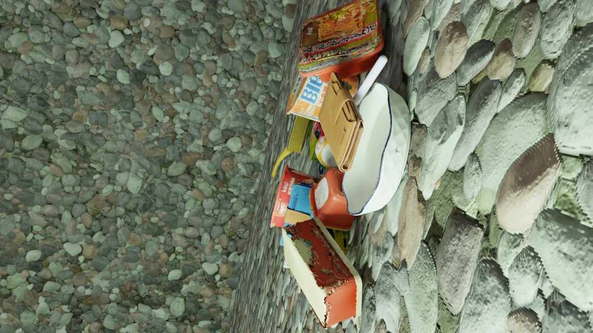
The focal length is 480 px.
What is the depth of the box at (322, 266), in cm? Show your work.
Endpoints: (296, 223), (350, 318)
True span ≈ 17.2 cm
Span in pixels = sqrt((350 - 296)^2 + (318 - 223)^2) = 109 px
Distance from the camera = focal length * true span / span in pixels = 480 * 17.2 / 109 = 75.7 cm
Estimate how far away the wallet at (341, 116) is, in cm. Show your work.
Endpoints: (329, 79), (353, 161)
True span ≈ 13.7 cm
Span in pixels = sqrt((353 - 329)^2 + (161 - 79)^2) = 85 px
Distance from the camera = focal length * true span / span in pixels = 480 * 13.7 / 85 = 77.4 cm
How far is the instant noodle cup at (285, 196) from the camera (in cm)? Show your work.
Endpoints: (296, 170), (271, 227)
True span ≈ 13.4 cm
Span in pixels = sqrt((296 - 271)^2 + (227 - 170)^2) = 62 px
Distance from the camera = focal length * true span / span in pixels = 480 * 13.4 / 62 = 103.7 cm
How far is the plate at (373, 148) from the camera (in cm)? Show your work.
Endpoints: (386, 85), (357, 215)
True span ≈ 20.5 cm
Span in pixels = sqrt((386 - 357)^2 + (215 - 85)^2) = 133 px
Distance from the camera = focal length * true span / span in pixels = 480 * 20.5 / 133 = 74.0 cm
